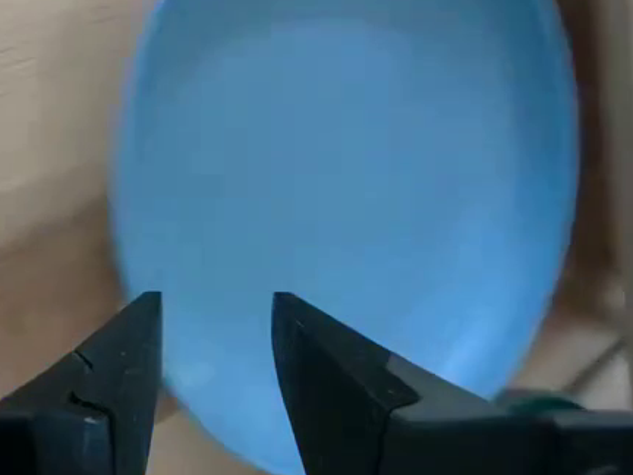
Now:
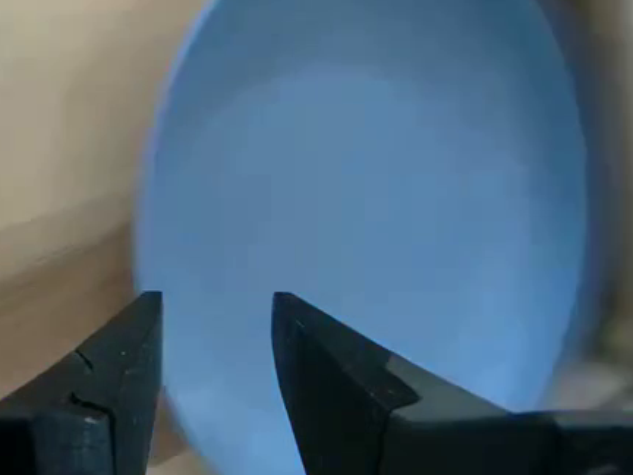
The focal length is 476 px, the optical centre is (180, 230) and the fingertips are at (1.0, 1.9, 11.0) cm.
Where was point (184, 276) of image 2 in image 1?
[167, 247]
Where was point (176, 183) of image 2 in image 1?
[155, 151]
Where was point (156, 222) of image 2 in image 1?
[135, 189]
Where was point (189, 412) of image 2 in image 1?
[184, 382]
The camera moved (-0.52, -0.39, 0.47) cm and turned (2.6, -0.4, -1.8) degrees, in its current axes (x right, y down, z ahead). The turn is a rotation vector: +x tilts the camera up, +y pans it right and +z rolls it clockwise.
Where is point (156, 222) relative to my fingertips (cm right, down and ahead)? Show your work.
In image 1: (135, 189)
Lens distortion: small
Without the rotation = (135, 189) rotated by (-2.6, 0.4, 1.8) degrees = (139, 209)
Parallax in x = 139 - 156 = -17 px
Pixels from centre = 139 - 180 = -41 px
Depth = (focal length * move right - pixels from centre * move ahead) / parallax = (476 * (-0.52) - (-41) * 0.47) / (-17) = (-247.52 - (-19.27)) / (-17) = -228.25 / (-17) = 13.4 cm
Right of the camera = (x - centre x) * depth / focal length = (156 - 180) * 13.4 / 476 = -0.7 cm
Down from the camera = (y - centre y) * depth / focal length = (222 - 230) * 13.4 / 476 = -0.2 cm
From the fingertips = (right, down, depth) - fingertips = (-0.7, -0.2, 13.4) - (1.0, 1.9, 11.0) = (-1.7, -2.1, 2.4) cm
Between the fingers? no
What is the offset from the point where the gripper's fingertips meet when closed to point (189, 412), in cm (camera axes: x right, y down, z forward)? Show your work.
In image 1: (184, 382)
Lens distortion: small
Without the rotation = (184, 382) rotated by (-2.6, 0.4, 1.8) degrees = (182, 406)
Parallax in x = 182 - 189 = -7 px, too small to triangulate
Depth by eye: about 14.0 cm
Right of the camera = (x - centre x) * depth / focal length = (189 - 180) * 14.0 / 476 = 0.3 cm
Down from the camera = (y - centre y) * depth / focal length = (412 - 230) * 14.0 / 476 = 5.4 cm
From the fingertips = (right, down, depth) - fingertips = (0.3, 5.4, 14.0) - (1.0, 1.9, 11.0) = (-0.7, 3.5, 3.0) cm
Between the fingers? no
